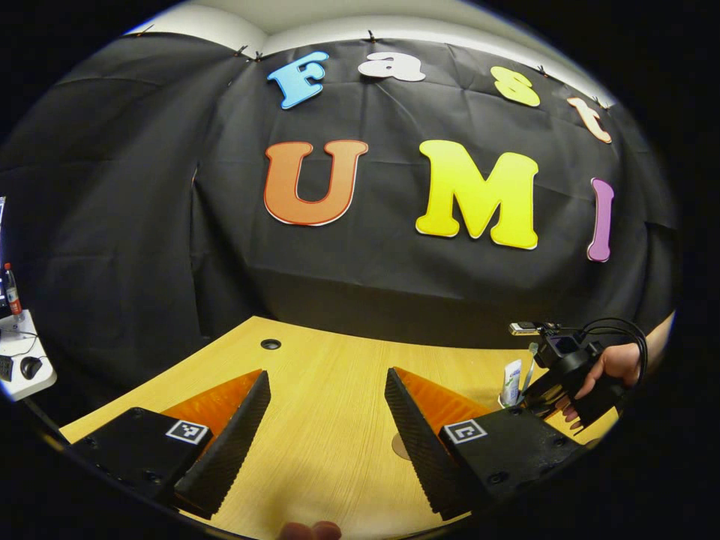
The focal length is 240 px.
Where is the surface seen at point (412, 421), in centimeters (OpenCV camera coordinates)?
(2.6, 7.8, 8.7)

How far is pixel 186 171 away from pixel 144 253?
1.064 feet

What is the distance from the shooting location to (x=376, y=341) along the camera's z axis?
0.66 m

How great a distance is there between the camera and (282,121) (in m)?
0.59

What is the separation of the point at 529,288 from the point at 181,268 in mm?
1064

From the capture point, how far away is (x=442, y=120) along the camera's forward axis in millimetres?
523

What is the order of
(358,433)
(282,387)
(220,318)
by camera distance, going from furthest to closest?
(220,318) > (282,387) > (358,433)

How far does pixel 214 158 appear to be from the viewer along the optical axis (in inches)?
23.15

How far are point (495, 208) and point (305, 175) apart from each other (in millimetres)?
524

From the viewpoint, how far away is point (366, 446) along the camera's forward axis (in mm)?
285

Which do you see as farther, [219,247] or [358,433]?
[219,247]

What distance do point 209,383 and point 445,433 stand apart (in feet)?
1.57

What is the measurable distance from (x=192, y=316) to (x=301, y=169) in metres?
0.67

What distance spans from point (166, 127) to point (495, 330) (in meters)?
1.23

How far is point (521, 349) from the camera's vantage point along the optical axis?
62.8 cm

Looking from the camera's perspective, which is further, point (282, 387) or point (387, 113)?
point (387, 113)

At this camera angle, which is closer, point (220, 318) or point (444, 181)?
point (444, 181)

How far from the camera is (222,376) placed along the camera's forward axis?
15.60 inches

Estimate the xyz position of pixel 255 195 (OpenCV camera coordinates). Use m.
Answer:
(-0.304, -0.256, 0.633)

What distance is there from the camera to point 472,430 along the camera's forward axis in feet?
0.21

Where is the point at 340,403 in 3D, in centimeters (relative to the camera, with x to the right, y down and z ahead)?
(-3.1, 28.7, 38.9)

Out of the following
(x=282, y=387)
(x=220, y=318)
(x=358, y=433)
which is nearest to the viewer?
(x=358, y=433)

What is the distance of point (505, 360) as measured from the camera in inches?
22.79
